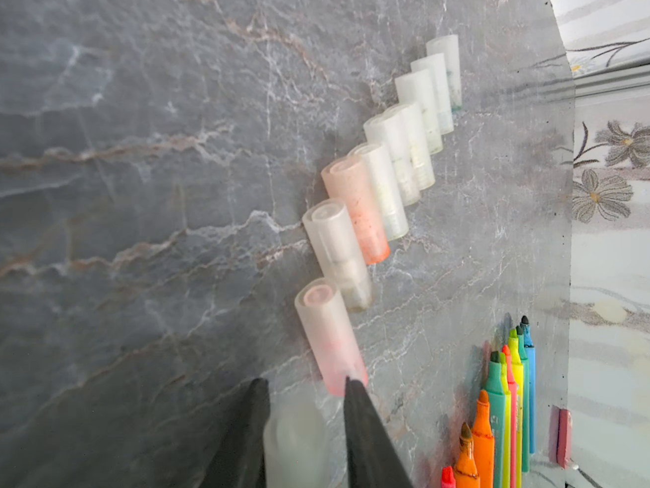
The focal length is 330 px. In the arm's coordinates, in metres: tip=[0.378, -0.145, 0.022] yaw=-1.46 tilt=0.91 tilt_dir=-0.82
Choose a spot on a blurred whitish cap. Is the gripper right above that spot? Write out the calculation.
Blurred whitish cap: pixel (296, 447)
Going straight down, the gripper lands at: (274, 380)
Gap right in the image ≈ 0.006 m
Gap up in the image ≈ -0.021 m
Image right, in the arm's axes = (cos(yaw), sin(yaw)) = (cos(-1.46), sin(-1.46)) = (0.111, -0.994)
Image up, in the arm's axes = (-sin(yaw), cos(yaw)) = (0.994, 0.111)
Move = gap right × image right + gap up × image up = 0.006 × (0.111, -0.994) + (-0.021) × (0.994, 0.111) = (-0.020, -0.008) m
New position = tip + move = (0.378, -0.145) + (-0.020, -0.008) = (0.358, -0.153) m
Distance to move = √((-0.020)² + (-0.008)²) = 0.022 m
Lined up (within 0.02 m)? 0.022 ≥ 0.02, so no
